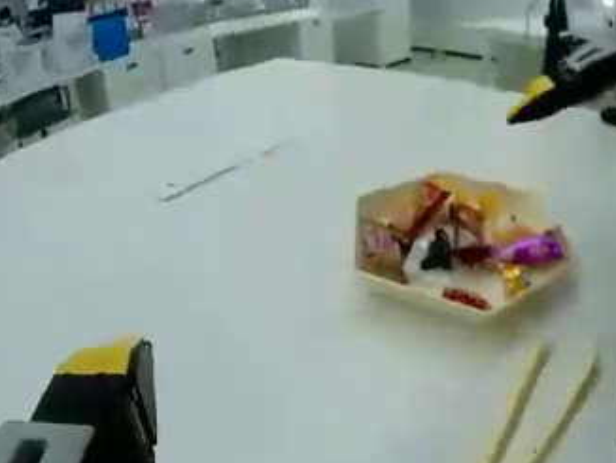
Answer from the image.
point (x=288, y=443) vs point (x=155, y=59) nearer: point (x=288, y=443)
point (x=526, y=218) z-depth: 0.378m
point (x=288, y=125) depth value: 0.712m
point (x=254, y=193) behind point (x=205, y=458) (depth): 0.284m
